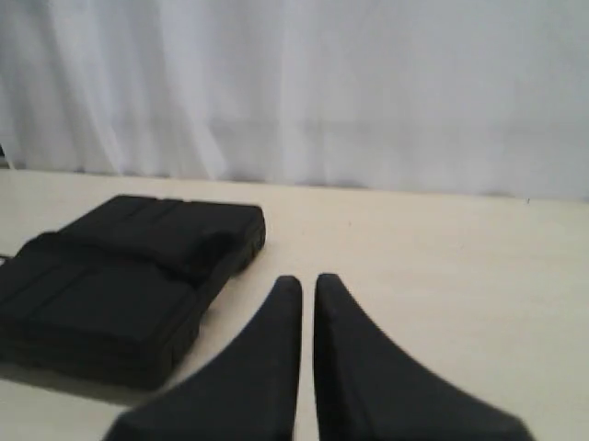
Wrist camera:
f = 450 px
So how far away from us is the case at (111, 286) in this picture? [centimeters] 40.4 centimeters
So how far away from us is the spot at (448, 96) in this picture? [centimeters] 64.6 centimeters
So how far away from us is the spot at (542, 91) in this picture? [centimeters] 61.6 centimeters
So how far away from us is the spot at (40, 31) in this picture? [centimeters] 74.8 centimeters
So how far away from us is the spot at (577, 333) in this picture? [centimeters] 41.6 centimeters
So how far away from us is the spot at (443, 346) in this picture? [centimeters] 40.5 centimeters
